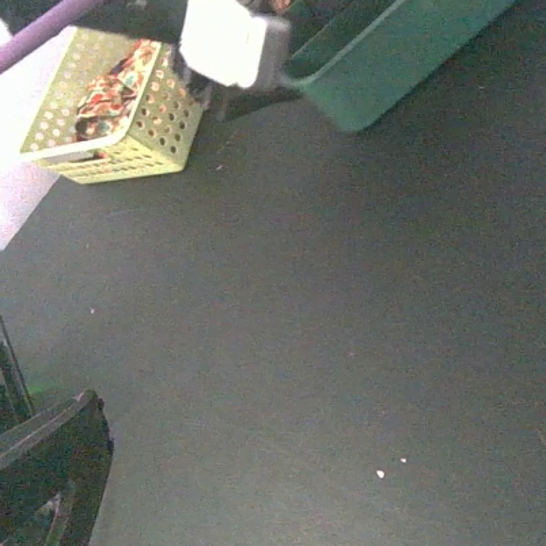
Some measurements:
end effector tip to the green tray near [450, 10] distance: 37.2 cm
